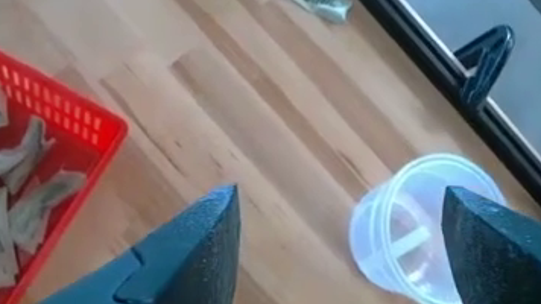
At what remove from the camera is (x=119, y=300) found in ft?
0.208

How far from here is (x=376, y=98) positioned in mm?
441

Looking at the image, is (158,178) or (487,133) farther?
(487,133)

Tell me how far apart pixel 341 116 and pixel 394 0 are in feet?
0.409

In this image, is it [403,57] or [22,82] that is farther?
[403,57]

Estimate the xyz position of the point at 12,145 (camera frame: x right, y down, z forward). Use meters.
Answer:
(-0.173, -0.005, 0.345)

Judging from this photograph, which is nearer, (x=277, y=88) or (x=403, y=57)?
(x=277, y=88)

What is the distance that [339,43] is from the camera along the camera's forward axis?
17.40 inches

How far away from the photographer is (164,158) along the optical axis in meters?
0.376

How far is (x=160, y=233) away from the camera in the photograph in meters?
0.084

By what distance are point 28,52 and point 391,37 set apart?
307 millimetres

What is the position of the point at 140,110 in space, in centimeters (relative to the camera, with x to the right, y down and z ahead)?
(-9.7, -3.2, 37.9)

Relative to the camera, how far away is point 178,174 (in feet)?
1.237

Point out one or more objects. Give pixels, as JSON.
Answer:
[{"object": "clear cup", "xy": [424, 231]}]

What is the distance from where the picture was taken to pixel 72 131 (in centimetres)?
34.8

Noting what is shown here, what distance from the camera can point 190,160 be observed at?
0.382 m

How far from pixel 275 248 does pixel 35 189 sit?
0.570 feet

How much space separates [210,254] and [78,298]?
0.024 m
